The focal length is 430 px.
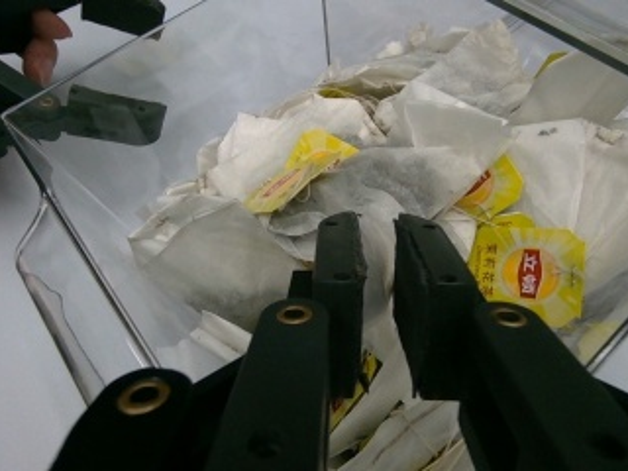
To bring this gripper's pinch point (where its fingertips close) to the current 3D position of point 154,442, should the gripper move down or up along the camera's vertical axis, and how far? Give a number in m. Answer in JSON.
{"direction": "down", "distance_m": 0.018}

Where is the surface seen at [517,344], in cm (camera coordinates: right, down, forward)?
(3.0, 1.6, 6.2)

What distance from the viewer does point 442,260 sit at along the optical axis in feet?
0.264

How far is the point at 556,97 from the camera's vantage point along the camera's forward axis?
12.5 centimetres

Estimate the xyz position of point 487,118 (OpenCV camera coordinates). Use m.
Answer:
(0.049, -0.033, 0.117)

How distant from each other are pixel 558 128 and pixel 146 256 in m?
0.126

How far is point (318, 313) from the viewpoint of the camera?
7.1 cm

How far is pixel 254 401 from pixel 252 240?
7.6 centimetres

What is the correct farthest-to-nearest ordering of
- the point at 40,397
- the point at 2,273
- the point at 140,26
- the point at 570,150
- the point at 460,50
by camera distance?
the point at 140,26, the point at 2,273, the point at 40,397, the point at 460,50, the point at 570,150

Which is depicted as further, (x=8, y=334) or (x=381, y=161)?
(x=8, y=334)

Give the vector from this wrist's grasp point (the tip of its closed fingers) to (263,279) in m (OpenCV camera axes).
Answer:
(-0.030, 0.006, 0.012)

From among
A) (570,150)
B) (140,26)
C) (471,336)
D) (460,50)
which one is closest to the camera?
(471,336)

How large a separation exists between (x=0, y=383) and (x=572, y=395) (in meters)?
0.217

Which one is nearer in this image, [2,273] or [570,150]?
[570,150]

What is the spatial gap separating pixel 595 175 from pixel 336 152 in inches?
3.13

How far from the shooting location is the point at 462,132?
0.122 meters

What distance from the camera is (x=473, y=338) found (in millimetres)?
69

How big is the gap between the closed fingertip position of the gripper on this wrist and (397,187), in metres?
0.029

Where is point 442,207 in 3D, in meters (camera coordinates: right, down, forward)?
(0.039, -0.009, 0.126)

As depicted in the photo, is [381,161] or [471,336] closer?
[471,336]

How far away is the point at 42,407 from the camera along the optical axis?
0.592 feet

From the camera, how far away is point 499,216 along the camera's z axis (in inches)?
5.16

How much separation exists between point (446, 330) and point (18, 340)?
0.650 ft

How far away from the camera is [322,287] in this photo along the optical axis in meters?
0.076

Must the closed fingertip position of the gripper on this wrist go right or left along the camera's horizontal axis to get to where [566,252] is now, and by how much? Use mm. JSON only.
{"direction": "right", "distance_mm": 56}

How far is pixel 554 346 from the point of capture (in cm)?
6.1

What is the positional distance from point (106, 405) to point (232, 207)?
70mm
